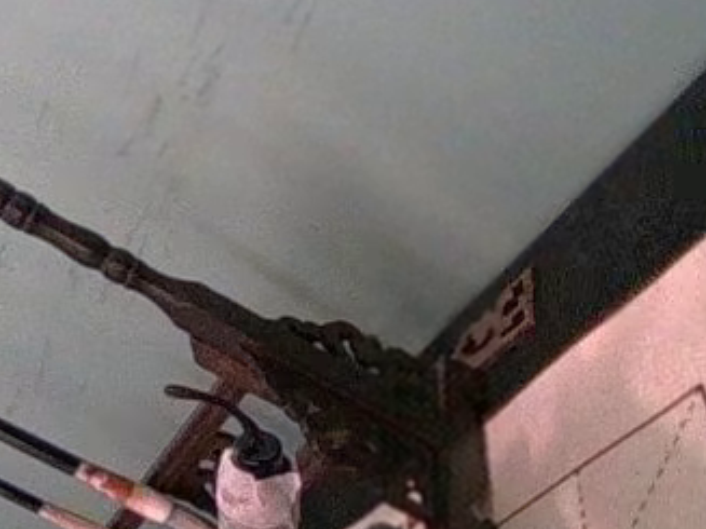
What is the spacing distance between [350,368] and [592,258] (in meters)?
0.10

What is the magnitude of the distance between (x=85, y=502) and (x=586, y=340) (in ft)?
1.28

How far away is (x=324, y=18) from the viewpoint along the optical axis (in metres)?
0.35

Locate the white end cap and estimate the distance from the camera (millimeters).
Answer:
[258, 521], 144 millimeters

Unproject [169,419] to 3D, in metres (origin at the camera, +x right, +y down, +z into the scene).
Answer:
(-0.114, 0.096, 0.514)

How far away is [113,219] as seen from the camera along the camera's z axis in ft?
1.39

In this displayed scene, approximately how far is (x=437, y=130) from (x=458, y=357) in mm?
103

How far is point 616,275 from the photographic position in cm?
32.9

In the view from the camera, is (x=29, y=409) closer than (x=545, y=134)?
No

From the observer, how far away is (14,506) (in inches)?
22.80

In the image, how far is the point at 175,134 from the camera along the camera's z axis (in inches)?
15.40

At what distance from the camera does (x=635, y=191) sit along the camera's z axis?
0.35 meters

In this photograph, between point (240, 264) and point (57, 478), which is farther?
point (57, 478)

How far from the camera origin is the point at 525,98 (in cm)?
36.8

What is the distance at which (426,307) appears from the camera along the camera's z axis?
0.44 metres

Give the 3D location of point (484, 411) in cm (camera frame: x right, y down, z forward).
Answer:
(5.2, 6.0, 35.7)

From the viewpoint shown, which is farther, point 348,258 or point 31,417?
point 31,417
